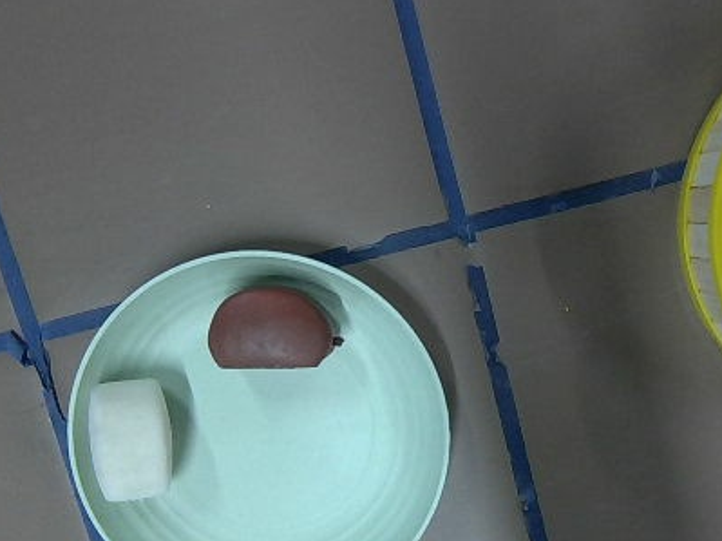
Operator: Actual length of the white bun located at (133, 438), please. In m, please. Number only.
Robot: 0.063
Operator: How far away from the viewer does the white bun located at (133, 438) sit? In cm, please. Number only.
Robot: 42.9
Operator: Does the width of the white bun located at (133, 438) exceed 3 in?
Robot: no
